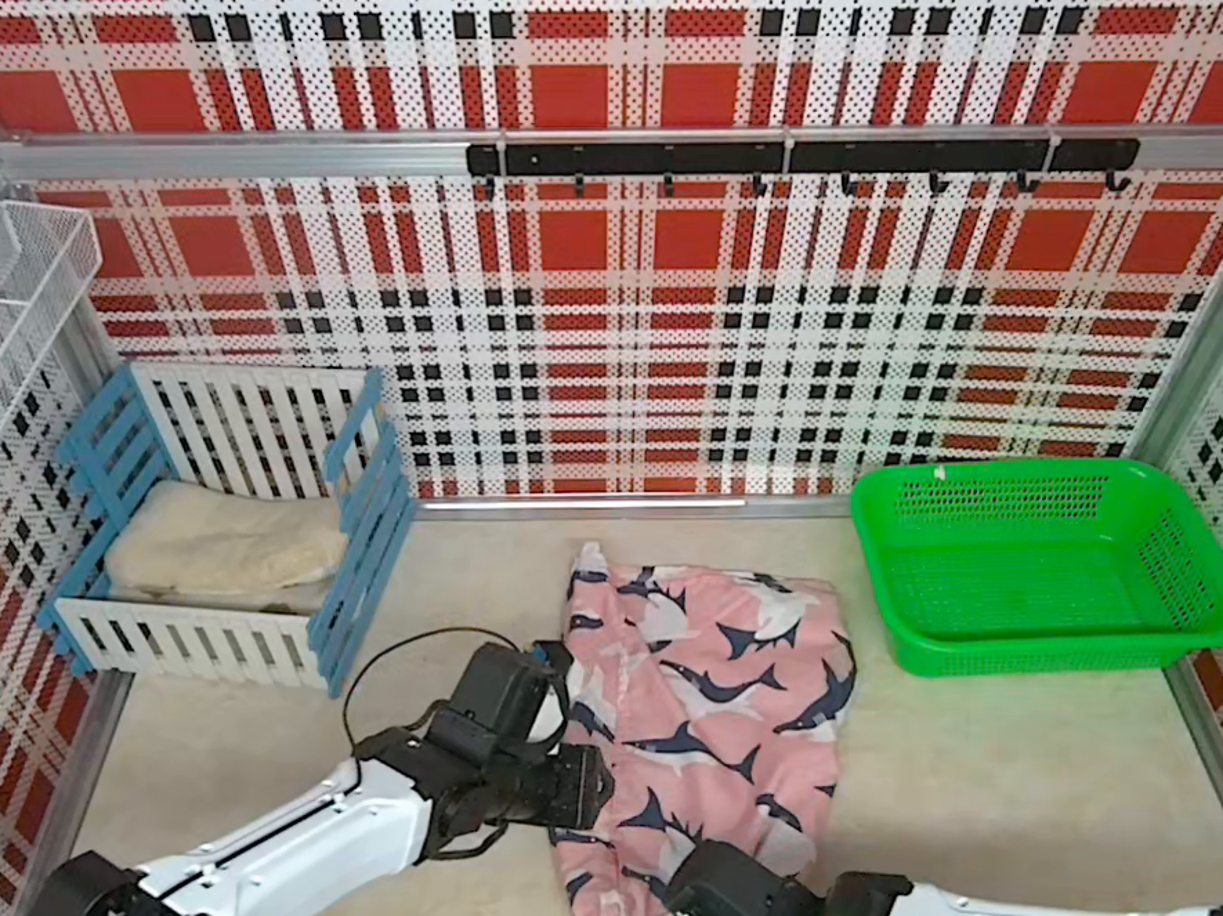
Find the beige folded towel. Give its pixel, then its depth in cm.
(178, 539), 114.0 cm
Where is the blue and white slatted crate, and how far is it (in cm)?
(230, 517), 117.5 cm
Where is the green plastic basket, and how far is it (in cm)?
(1032, 568), 119.5 cm
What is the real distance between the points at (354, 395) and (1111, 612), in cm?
87.1
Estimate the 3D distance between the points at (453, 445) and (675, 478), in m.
0.279
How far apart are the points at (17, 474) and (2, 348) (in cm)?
25.5
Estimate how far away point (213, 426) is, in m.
1.159
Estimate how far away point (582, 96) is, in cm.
90.0
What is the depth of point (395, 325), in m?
1.098
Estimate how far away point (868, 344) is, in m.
1.120
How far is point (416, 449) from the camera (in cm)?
124.5
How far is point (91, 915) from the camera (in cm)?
45.7
